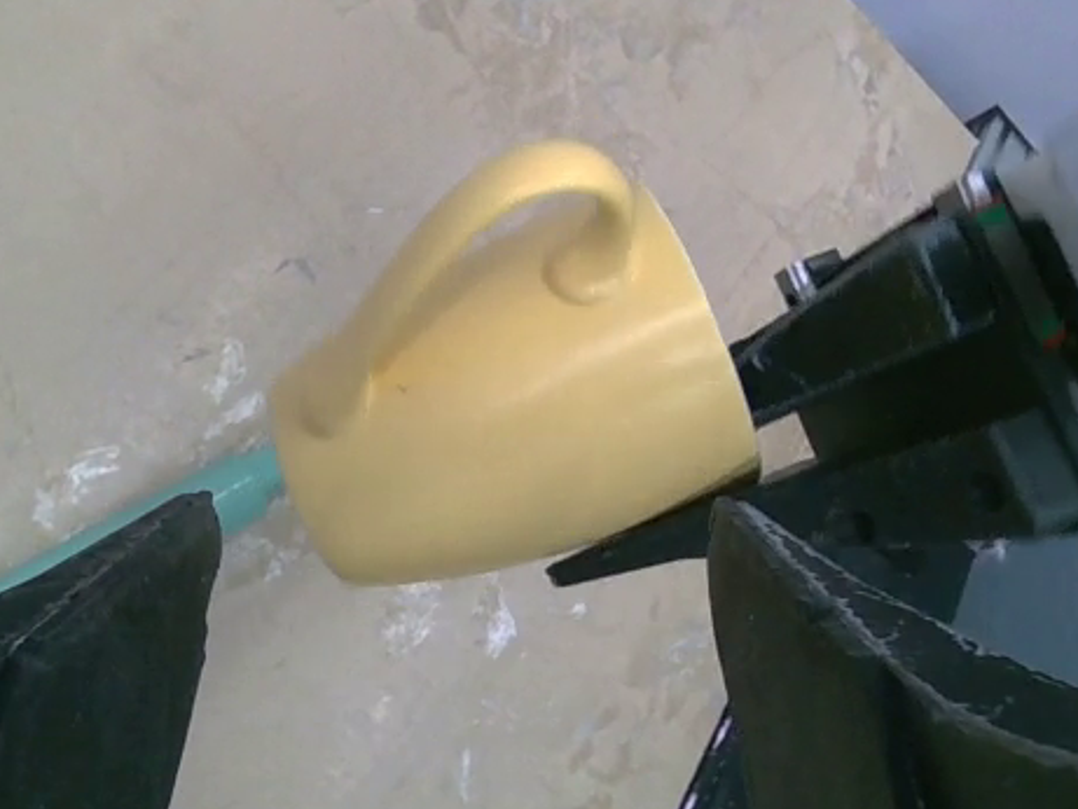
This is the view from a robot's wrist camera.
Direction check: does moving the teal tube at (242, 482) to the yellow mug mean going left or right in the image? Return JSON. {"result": "right"}
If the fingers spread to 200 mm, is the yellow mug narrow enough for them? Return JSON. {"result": true}
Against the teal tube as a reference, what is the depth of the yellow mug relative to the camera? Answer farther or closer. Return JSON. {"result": "closer"}
